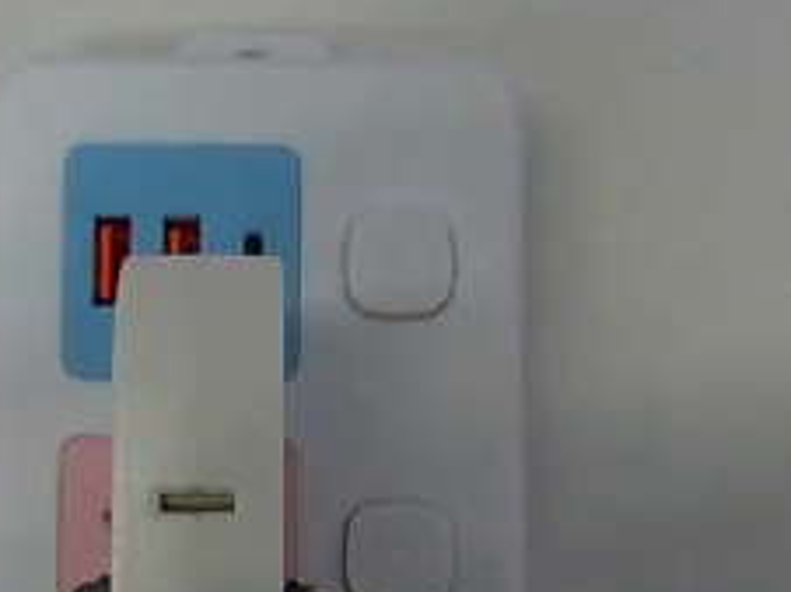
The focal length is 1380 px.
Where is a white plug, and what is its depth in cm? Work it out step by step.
Pixel: (197, 317)
Endpoints: (113, 570), (281, 570)
Apparent span = 281 - 113 = 168 px
Physical span ≈ 1.5 cm
Distance = focal length × physical span / apparent span = 1380 × 1.5 / 168 = 12.3 cm
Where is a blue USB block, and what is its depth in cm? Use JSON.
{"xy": [134, 201], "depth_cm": 19.7}
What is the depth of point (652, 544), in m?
0.225
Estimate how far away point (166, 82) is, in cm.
20.4
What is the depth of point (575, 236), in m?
0.227
